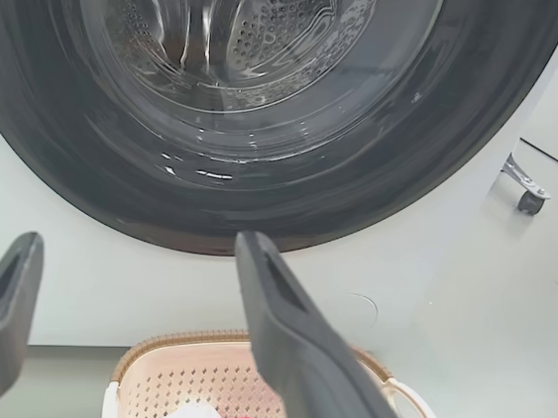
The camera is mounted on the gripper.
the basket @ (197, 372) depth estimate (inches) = 20.3
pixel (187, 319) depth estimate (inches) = 23.3
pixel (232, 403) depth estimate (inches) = 21.6
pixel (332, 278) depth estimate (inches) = 23.8
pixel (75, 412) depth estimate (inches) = 21.2
